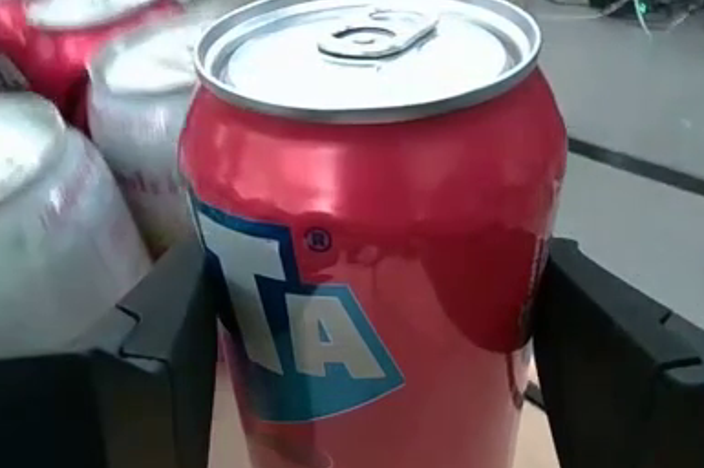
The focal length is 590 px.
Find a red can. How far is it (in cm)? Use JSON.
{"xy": [373, 143], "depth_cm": 7.2}
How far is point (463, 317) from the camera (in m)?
0.080
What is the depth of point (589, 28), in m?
2.331
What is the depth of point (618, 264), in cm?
136.1
